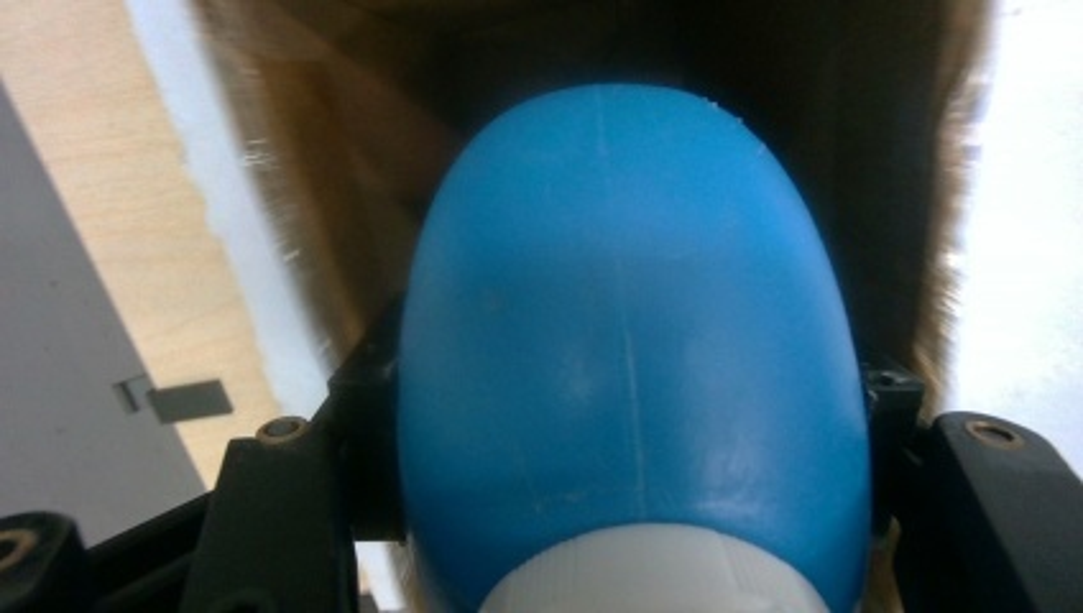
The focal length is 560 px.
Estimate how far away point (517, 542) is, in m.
0.062
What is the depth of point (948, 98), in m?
0.075
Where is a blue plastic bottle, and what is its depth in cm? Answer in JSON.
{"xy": [629, 389], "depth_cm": 6.4}
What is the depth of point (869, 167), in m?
0.098
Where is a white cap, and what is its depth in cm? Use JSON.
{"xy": [644, 568], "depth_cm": 5.5}
